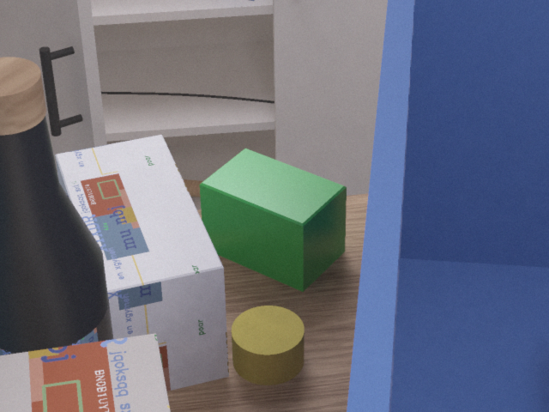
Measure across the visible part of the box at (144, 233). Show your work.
Real size ≈ 14.9 cm
Edges: (113, 143), (196, 383)
Size in the image = √((196 − 113)² + (383 − 143)²) = 254 px
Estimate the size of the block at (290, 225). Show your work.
Real size ≈ 9.3 cm
Edges: (200, 191), (344, 246)
Size in the image = √((344 − 200)² + (246 − 191)²) = 154 px
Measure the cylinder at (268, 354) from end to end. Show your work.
Real size ≈ 4.4 cm
Edges: (268, 305), (268, 384)
Size in the image = 384 − 305 = 79 px
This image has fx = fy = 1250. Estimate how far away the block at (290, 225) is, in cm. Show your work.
Distance from the camera = focal length × real size ÷ size in the image = 1250 × 9.3 ÷ 154 = 75.5 cm
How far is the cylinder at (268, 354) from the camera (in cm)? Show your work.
Distance from the camera = focal length × real size ÷ size in the image = 1250 × 4.4 ÷ 79 = 69.6 cm
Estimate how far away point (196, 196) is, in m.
1.881
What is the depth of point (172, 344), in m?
0.645
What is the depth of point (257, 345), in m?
0.659
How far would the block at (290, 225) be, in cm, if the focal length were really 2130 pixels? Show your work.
Distance from the camera = focal length × real size ÷ size in the image = 2130 × 9.3 ÷ 154 = 128.6 cm
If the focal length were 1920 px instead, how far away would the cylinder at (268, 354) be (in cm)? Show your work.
Distance from the camera = focal length × real size ÷ size in the image = 1920 × 4.4 ÷ 79 = 106.9 cm
